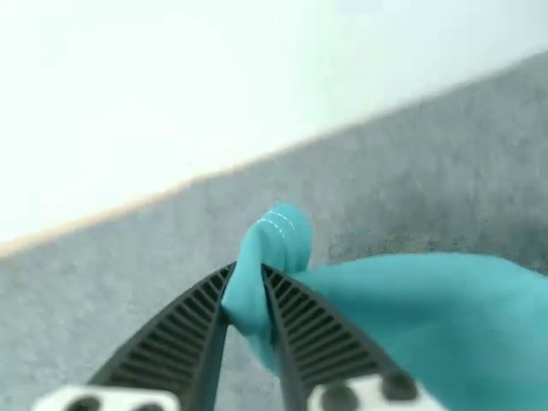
Q1. How far away does the thin tan strip @ x=129, y=210 sit from the point where this was shot (inches)?
A1. 19.3

Q2. Compare the spot at x=505, y=199 with the spot at x=284, y=113: which one is closer to the camera?
A2. spot at x=505, y=199

Q3. If I'm looking through this camera, how far away is the spot at x=191, y=228 (inches)?
A3. 17.8

Q4. Need depth of the spot at x=244, y=353 from the camera. Answer in inches.
A4. 14.4

